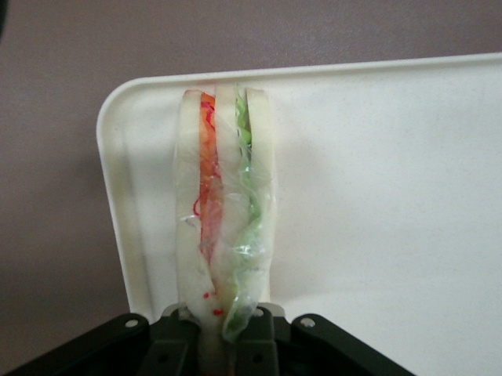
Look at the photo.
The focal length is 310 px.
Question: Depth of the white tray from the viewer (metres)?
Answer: It's roughly 0.201 m from the lens.

